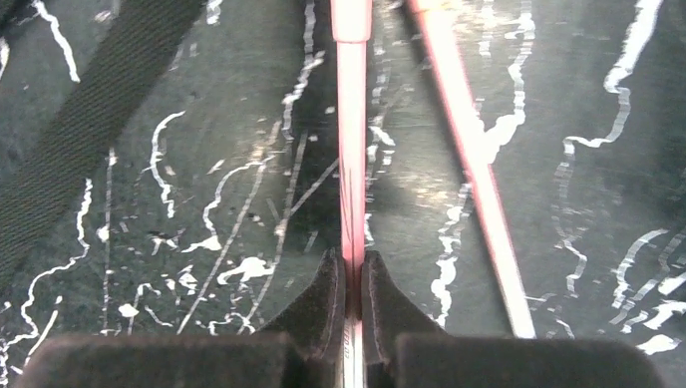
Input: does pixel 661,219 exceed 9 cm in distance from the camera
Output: Yes.
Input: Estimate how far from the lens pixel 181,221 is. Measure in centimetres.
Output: Roughly 16.1 cm.
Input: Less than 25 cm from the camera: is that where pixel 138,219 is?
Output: Yes.
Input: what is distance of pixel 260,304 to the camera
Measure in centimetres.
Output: Roughly 17.8 cm.
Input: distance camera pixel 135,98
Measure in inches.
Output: Roughly 5.6 in.
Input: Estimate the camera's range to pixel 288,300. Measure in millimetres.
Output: Roughly 178 mm.
